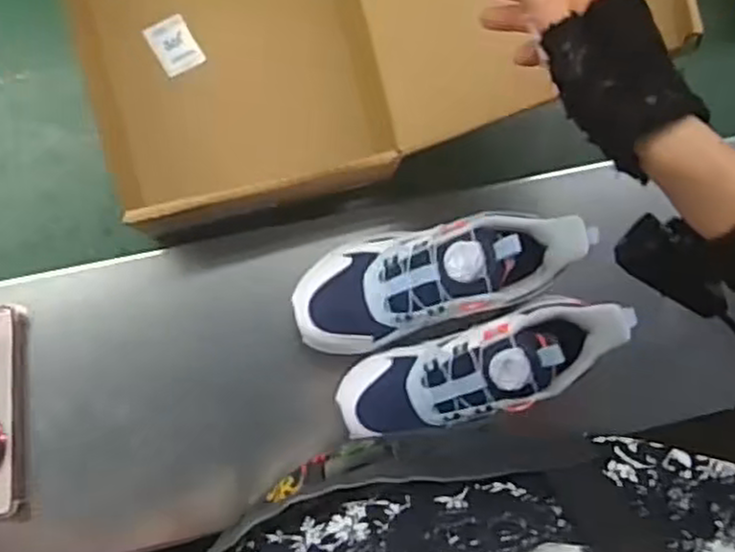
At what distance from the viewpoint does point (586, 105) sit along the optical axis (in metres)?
0.376

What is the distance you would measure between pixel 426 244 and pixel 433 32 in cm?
23.0

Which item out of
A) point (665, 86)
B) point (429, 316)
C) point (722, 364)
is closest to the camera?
point (665, 86)

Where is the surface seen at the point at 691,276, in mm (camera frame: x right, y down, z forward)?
(190, 0, 427)

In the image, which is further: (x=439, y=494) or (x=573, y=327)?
(x=573, y=327)

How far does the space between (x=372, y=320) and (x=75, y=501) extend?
27.2 centimetres

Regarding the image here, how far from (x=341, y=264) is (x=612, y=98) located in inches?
10.75

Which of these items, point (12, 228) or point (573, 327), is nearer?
point (573, 327)

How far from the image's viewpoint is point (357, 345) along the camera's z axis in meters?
0.583

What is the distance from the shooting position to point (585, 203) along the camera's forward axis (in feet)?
2.558

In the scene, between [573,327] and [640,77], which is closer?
[640,77]

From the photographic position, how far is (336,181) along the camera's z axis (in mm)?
573

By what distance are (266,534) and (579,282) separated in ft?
1.750

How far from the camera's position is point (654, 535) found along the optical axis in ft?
0.930

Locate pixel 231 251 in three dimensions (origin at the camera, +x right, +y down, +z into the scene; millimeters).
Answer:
(-117, -20, 658)

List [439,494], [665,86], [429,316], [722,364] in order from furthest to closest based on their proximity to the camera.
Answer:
[722,364] > [429,316] > [665,86] > [439,494]

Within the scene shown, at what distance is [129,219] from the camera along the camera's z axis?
0.540 m

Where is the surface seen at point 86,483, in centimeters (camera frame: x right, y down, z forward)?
(-21.8, 16.2, 58.6)

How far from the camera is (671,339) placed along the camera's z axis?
68.1cm

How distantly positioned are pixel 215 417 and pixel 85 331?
0.132 meters

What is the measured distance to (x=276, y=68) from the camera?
71.8 cm

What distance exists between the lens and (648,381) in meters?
0.736

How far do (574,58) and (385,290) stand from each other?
245mm
